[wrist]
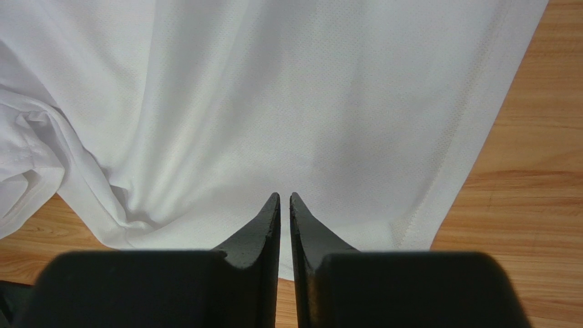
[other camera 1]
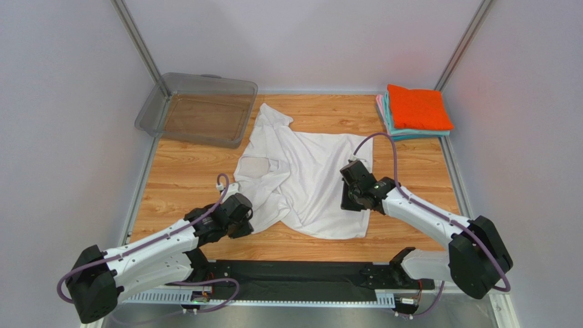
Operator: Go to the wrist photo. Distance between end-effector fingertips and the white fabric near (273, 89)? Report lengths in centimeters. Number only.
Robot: 6.7
